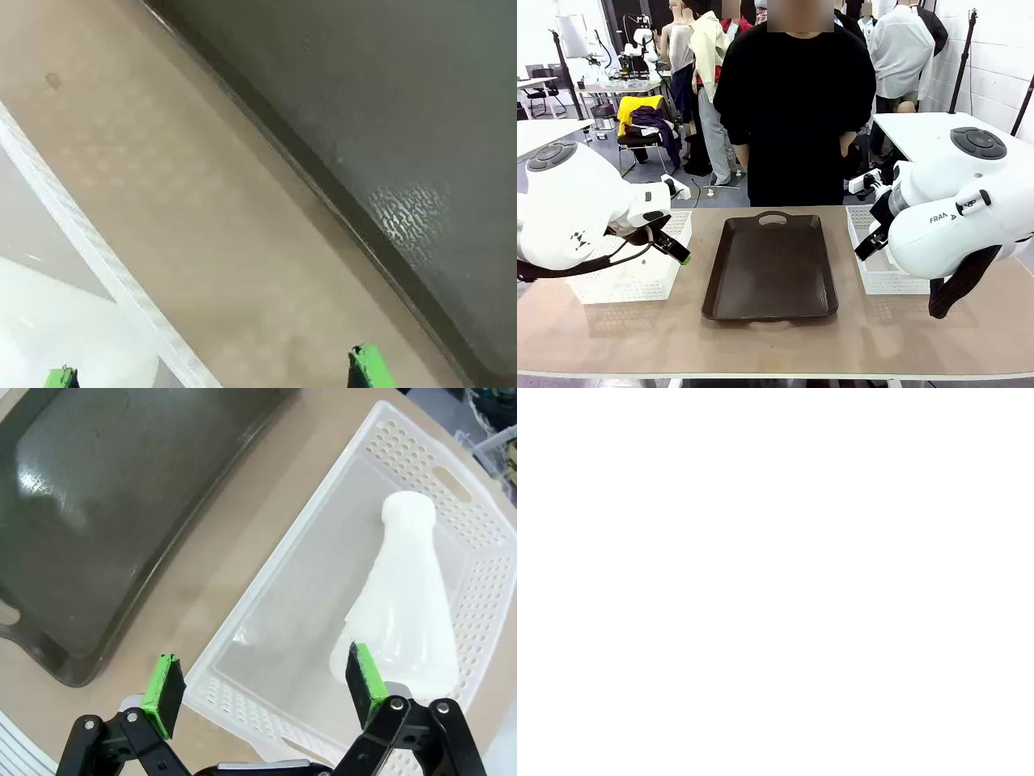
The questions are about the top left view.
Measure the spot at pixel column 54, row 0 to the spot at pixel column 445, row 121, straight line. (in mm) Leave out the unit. 249
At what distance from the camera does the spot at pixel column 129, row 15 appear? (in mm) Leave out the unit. 280
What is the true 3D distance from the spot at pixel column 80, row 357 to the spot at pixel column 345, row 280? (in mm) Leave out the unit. 137
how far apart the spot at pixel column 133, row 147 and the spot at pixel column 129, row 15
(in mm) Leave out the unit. 86
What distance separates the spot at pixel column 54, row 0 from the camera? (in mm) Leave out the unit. 285
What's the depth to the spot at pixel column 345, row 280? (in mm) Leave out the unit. 247
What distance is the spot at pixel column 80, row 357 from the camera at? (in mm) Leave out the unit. 170
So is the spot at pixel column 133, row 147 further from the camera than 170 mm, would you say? yes
